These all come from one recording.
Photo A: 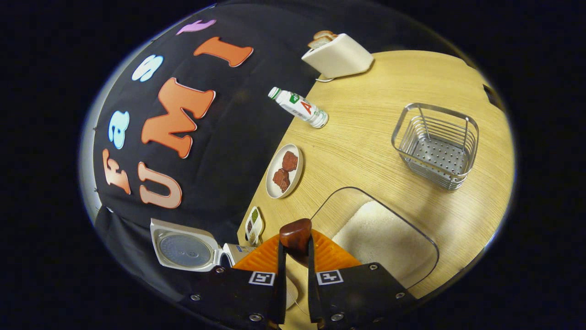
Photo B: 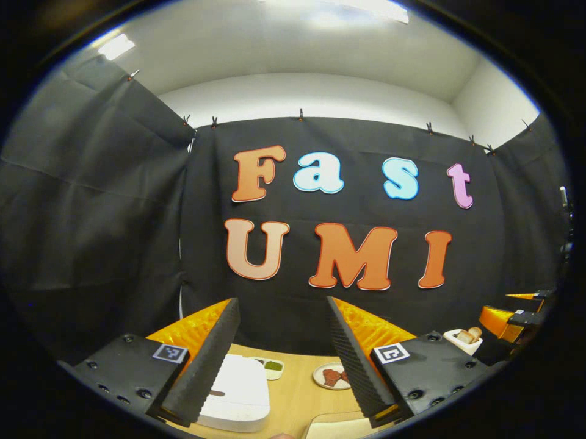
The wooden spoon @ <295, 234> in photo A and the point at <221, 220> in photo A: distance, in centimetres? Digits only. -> 88.0
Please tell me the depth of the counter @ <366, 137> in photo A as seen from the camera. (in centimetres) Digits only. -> 28.1
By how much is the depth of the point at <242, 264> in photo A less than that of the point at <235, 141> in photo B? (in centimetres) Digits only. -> 94.6
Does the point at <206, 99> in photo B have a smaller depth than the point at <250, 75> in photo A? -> No
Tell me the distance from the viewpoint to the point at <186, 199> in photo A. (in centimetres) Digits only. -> 63.6
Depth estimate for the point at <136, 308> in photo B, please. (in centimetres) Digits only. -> 58.1
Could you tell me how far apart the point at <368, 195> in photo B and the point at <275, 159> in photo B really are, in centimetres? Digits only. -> 49.5
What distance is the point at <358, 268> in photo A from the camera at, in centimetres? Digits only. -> 6.1
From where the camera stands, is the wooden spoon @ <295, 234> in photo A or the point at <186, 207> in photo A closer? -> wooden spoon @ <295, 234> in photo A
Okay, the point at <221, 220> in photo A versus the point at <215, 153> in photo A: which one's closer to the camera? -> point at <215, 153> in photo A
